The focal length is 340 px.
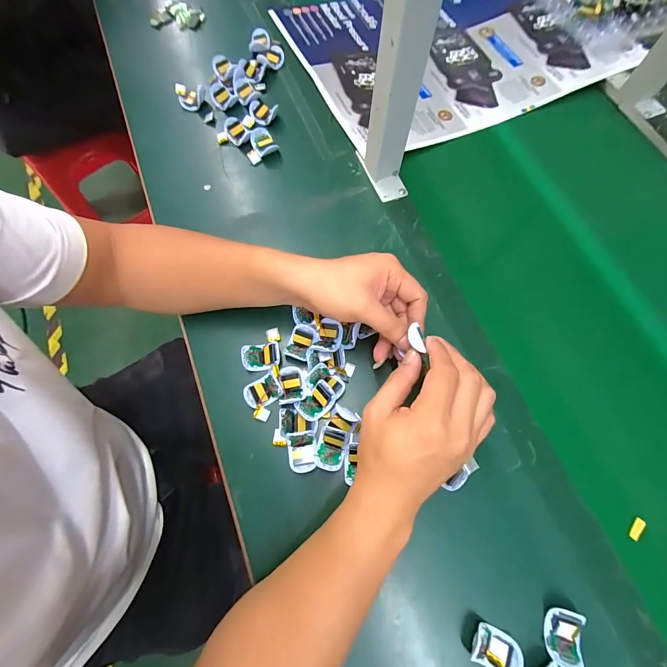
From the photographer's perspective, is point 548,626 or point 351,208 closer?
point 548,626

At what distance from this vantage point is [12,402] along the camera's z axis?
0.25 metres

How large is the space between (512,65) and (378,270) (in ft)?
1.77

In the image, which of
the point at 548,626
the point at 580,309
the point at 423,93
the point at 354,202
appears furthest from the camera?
the point at 580,309

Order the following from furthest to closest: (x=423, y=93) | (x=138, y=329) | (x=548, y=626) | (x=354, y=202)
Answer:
(x=138, y=329), (x=423, y=93), (x=354, y=202), (x=548, y=626)

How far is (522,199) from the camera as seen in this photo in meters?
0.61

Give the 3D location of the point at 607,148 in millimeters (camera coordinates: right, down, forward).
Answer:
(435, -294, 541)

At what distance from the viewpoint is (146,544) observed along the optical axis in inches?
15.77

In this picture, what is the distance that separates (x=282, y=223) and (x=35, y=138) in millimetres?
800

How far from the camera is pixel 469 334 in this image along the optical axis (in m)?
0.41

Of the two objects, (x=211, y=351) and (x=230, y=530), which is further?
(x=230, y=530)

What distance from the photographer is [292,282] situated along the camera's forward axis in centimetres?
32.2

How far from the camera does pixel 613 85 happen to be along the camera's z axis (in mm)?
546

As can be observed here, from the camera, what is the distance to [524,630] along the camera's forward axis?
1.021 feet

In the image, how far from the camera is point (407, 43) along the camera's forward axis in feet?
1.03

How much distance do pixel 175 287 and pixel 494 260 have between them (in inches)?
24.81

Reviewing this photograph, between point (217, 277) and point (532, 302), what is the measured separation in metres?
0.66

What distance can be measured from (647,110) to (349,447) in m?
0.67

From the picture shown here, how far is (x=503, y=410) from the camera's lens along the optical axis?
37.3cm

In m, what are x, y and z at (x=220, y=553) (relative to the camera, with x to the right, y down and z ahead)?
(-0.169, 0.328, 0.508)

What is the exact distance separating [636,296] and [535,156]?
28.9 cm

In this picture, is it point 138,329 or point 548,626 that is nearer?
point 548,626

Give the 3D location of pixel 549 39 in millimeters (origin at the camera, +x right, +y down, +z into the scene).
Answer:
(369, -504, 583)
